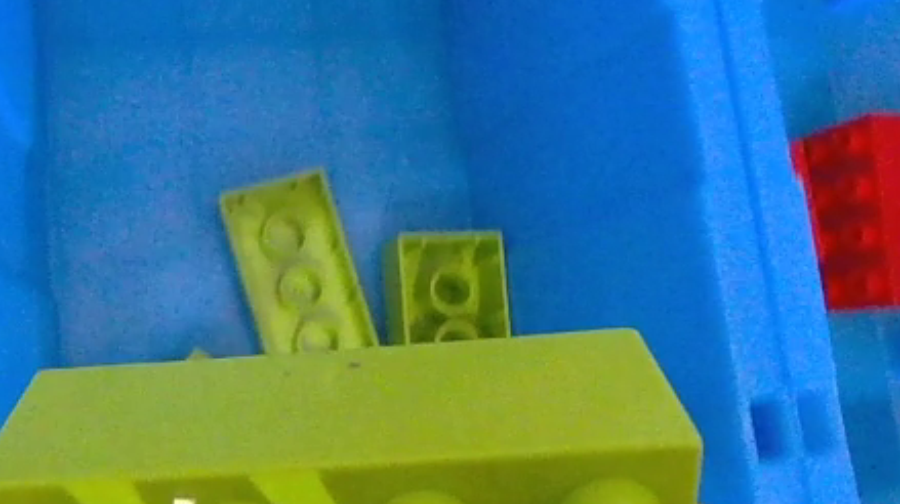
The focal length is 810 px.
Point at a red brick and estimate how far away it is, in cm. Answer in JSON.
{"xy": [864, 210], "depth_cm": 26.3}
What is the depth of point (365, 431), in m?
0.07
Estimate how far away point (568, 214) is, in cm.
20.2
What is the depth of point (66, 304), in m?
0.23
